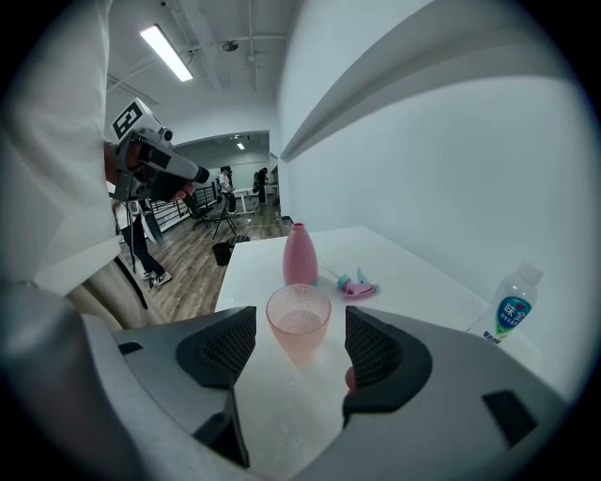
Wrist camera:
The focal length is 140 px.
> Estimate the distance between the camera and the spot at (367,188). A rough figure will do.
0.67 m
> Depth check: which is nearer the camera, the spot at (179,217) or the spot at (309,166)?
The spot at (309,166)
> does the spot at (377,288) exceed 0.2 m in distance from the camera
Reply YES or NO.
YES
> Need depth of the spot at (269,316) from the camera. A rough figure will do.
0.16 m
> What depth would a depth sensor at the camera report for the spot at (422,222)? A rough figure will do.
0.40 m
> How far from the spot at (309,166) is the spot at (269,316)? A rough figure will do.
1.70 m
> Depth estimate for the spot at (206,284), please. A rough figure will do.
1.44 m
